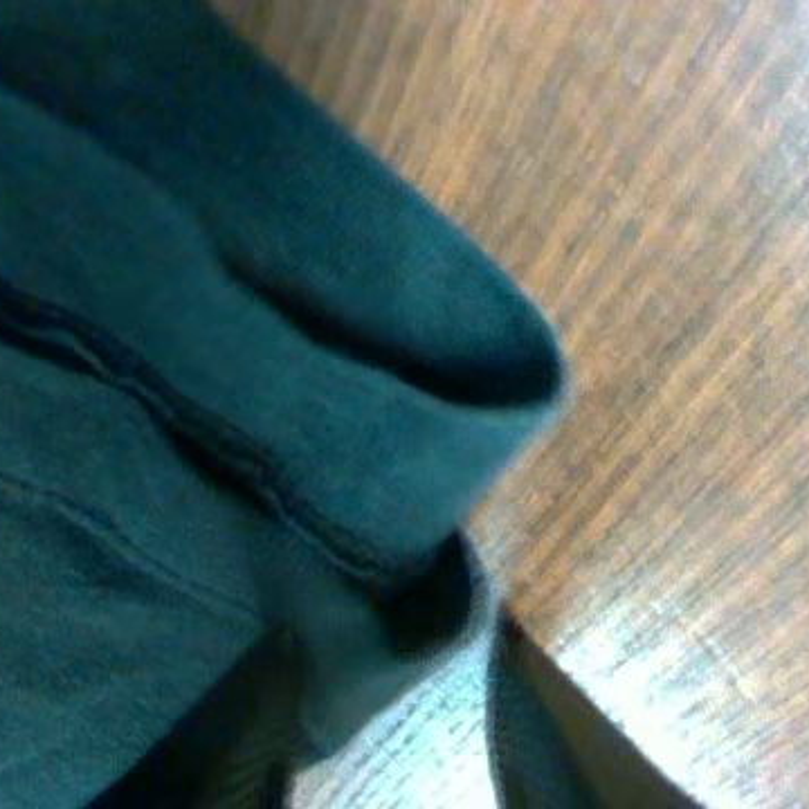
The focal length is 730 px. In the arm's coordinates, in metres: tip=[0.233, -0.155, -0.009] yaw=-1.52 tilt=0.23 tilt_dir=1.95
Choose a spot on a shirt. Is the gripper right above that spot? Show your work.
Shirt: pixel (16, 450)
Going straight down, the gripper lands at: (389, 669)
Gap right in the picture: about -0.046 m
Gap up in the picture: about 0.029 m
Picture right, in the arm's axes = (cos(yaw), sin(yaw)) = (cos(-1.52), sin(-1.52)) = (0.051, -0.999)
Picture up, in the arm's axes = (-sin(yaw), cos(yaw)) = (0.999, 0.051)
Move = gap right * picture right + gap up * picture up = -0.046 * (0.051, -0.999) + 0.029 * (0.999, 0.051) = (0.027, 0.047) m
New position = tip + move = (0.233, -0.155) + (0.027, 0.047) = (0.260, -0.108) m
Length of the move = sqrt(0.027^2 + 0.047^2) = 0.054 m
Lined up (within 0.02 m)? 0.054 >= 0.02, so no
